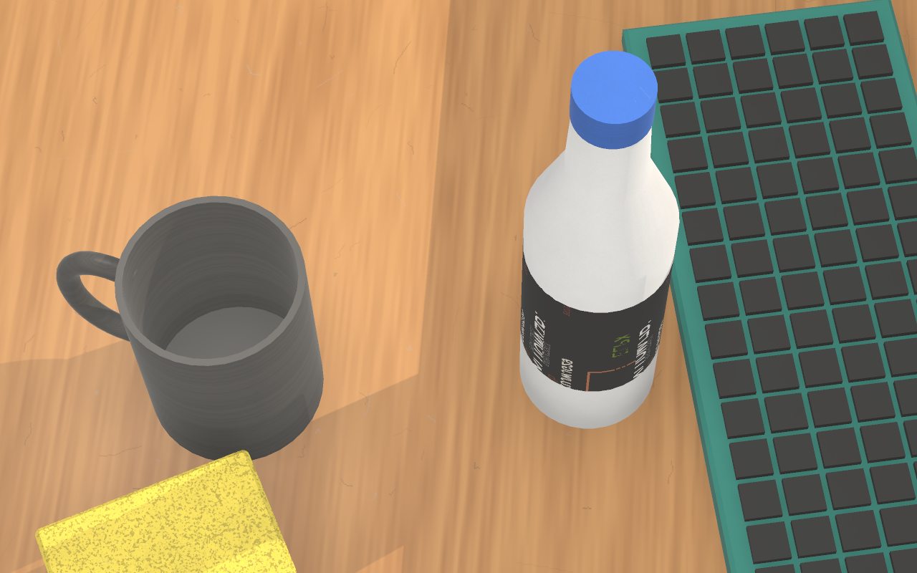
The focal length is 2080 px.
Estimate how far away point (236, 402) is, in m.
0.852
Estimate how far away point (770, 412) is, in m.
0.896
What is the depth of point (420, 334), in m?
0.934
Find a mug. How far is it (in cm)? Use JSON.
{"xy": [210, 309], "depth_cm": 93.4}
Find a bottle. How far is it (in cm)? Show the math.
Position in the image: (598, 253)
Edge pixels: (523, 236), (675, 242)
Span in pixels = sqrt((675 - 523)**2 + (242 - 236)**2) = 152 px
Actual span ~ 5.8 cm
Distance from the camera = focal length * actual span / span in pixels = 2080 * 5.8 / 152 = 79.4 cm
